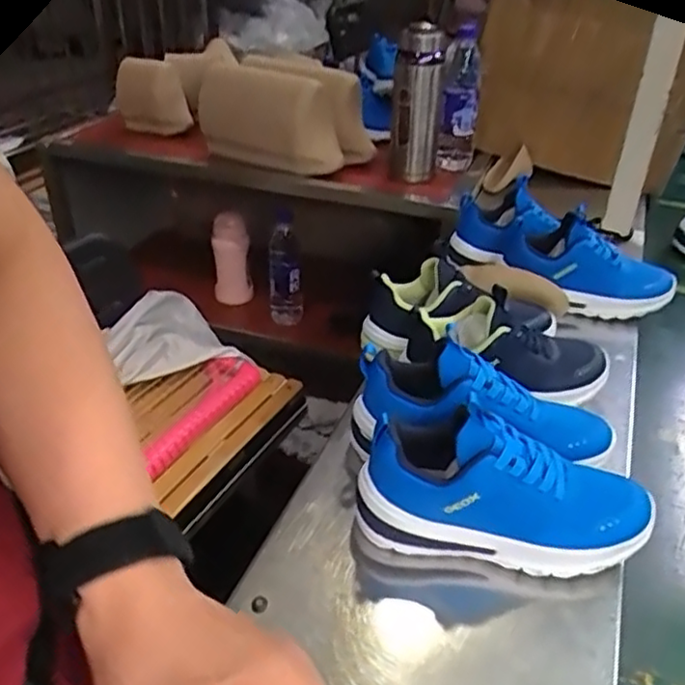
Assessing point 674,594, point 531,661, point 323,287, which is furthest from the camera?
point 323,287

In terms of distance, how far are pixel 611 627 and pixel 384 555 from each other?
0.553ft

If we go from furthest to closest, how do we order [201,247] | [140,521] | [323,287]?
1. [201,247]
2. [323,287]
3. [140,521]

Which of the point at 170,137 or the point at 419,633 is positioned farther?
the point at 170,137

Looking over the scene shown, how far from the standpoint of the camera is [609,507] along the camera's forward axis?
51.2 cm

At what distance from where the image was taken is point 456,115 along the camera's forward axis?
1.084 meters

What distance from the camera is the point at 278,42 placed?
2.424 m

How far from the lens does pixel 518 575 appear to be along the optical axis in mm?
511

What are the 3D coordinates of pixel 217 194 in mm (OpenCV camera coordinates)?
(-269, -318, 1454)

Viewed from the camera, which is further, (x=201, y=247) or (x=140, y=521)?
(x=201, y=247)

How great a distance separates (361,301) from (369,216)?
15.2cm

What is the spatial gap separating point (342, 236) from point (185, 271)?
442mm

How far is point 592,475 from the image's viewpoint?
21.13 inches

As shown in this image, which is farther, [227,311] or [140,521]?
[227,311]

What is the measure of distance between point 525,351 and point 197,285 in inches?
39.89

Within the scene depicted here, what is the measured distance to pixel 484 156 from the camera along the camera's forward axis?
4.026 feet

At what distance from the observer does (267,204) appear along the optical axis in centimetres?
135.7

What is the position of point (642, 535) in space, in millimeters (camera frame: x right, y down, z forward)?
(225, 145, 508)

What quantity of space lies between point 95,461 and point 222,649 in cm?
9.9

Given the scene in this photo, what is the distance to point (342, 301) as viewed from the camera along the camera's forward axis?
1.261 m

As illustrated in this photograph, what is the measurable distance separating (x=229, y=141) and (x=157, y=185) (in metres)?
0.445

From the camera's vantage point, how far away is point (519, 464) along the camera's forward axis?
0.491 m

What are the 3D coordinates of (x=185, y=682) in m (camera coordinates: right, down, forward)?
(-0.059, 0.127, 0.253)
